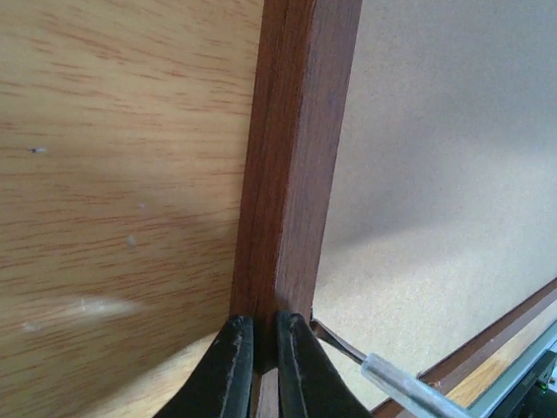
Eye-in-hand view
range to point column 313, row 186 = 95 mm.
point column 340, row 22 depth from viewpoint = 87 mm.
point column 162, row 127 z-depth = 76 mm.
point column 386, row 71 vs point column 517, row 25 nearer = Point column 386, row 71.
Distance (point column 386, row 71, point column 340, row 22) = 34 mm.
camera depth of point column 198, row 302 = 95 mm.
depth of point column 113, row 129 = 70 mm.
